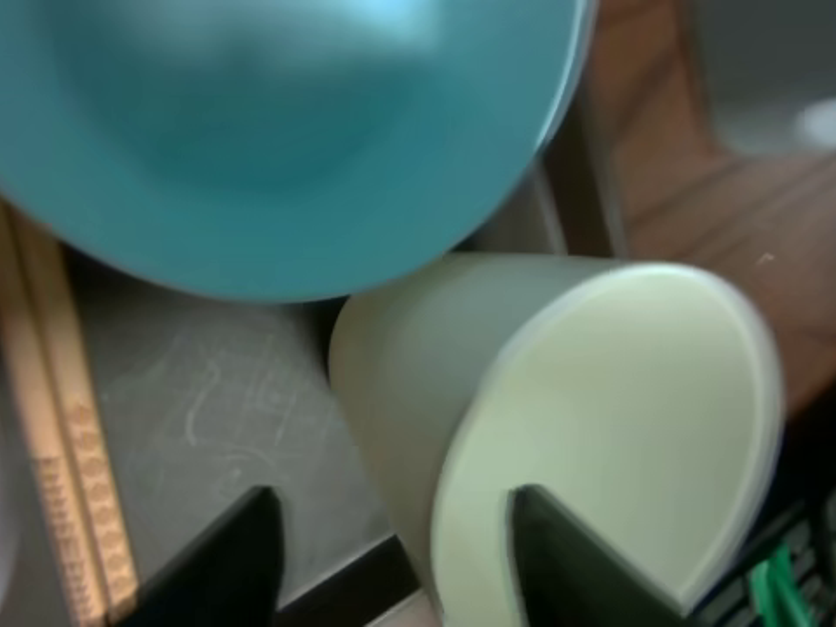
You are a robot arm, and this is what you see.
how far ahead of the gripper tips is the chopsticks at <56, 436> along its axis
Counting only the direction the gripper points, the chopsticks at <56, 436> is ahead of the jaw tips by 41 millimetres.
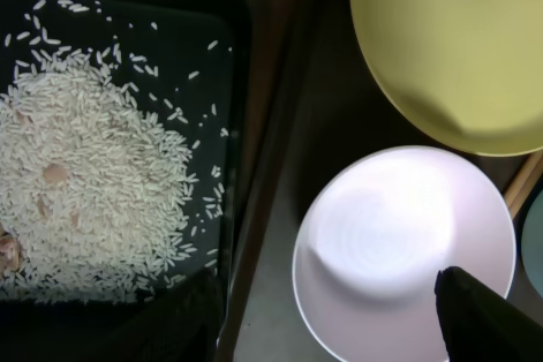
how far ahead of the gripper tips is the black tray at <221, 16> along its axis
Counting only the direction the gripper points, the black tray at <221, 16> is ahead of the jaw tips by 150 millimetres.
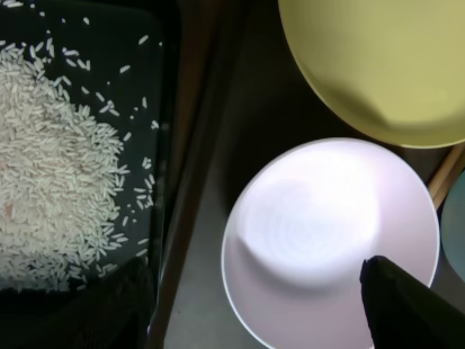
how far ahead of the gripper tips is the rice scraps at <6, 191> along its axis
Counting only the direction the gripper points, the rice scraps at <6, 191> is ahead of the jaw tips by 96 millimetres.
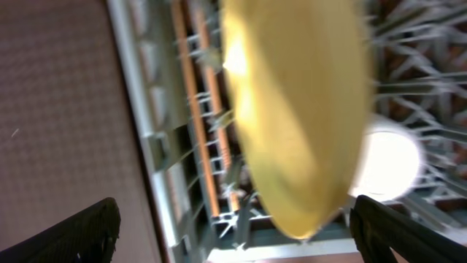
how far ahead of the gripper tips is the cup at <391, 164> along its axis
Counting only the direction the gripper points, the cup at <391, 164> is ahead of the jaw tips by 63 millimetres.
